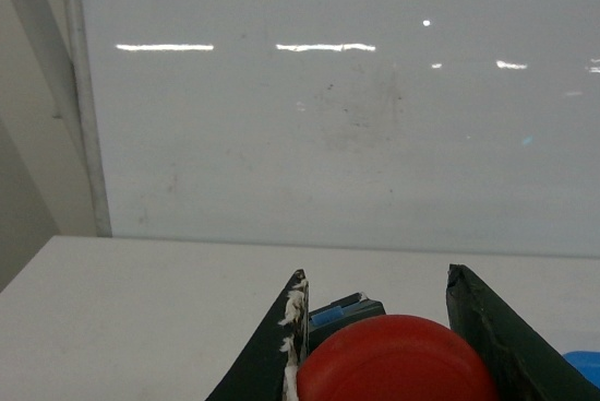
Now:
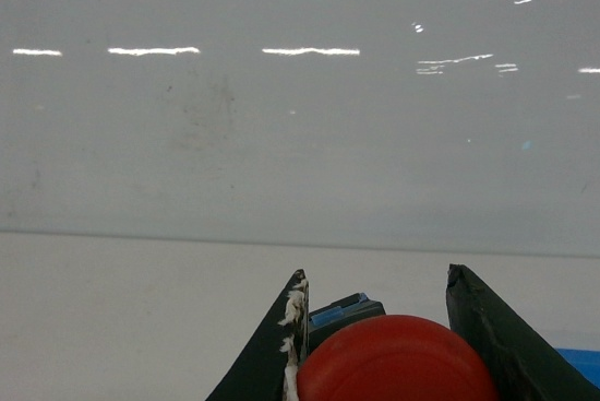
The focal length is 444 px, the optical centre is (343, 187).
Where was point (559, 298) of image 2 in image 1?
out of view
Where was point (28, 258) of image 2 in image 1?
[175, 267]
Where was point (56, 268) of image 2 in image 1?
[210, 277]
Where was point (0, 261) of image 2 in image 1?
[147, 271]
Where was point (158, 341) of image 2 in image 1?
hidden
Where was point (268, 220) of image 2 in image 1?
[424, 223]
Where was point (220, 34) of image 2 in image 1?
[393, 29]
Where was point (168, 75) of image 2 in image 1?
[330, 73]
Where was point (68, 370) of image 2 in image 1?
hidden
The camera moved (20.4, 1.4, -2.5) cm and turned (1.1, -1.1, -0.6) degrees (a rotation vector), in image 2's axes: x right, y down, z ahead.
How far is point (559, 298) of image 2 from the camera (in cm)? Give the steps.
In image 1: out of view, so can't triangulate
Estimated depth ≈ 47.0 cm
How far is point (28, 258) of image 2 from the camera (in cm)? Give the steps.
In image 1: (175, 267)
Lens distortion: small
With the camera's turn undone = (175, 267) rotated by (-1.1, 1.1, 0.6) degrees = (183, 274)
Parallax in x = 183 - 28 = 155 px
Pixels from centre = 183 - 343 = -160 px
Depth = (focal length * move right - pixels from centre * move ahead) / parallax = (444 * 20.4 - (-160) * (-2.5)) / 155 = (9057.6 - 400) / 155 = 8657.6 / 155 = 55.9 cm
